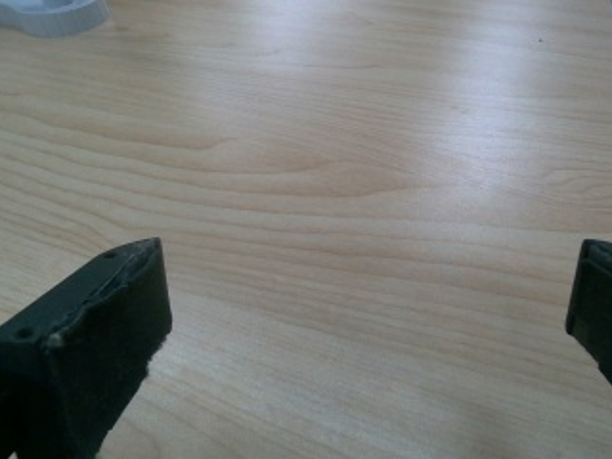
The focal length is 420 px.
- So how far away from us is the surface at (414, 62) in this picture?
- 25.5cm
- Does the surface at (312, 437) or the surface at (312, 285) sit farther from the camera?
- The surface at (312, 285)
- Work out how far the surface at (454, 220) is from the camera's viewpoint.
- 16.3cm
- Which one is deeper in the image, the surface at (178, 398) or the surface at (209, 146)?
- The surface at (209, 146)
- 10cm — is the surface at (312, 178) closer than that to the camera?
- No
- How far is it from the surface at (454, 220) over to the surface at (312, 285)?
- 6.4cm
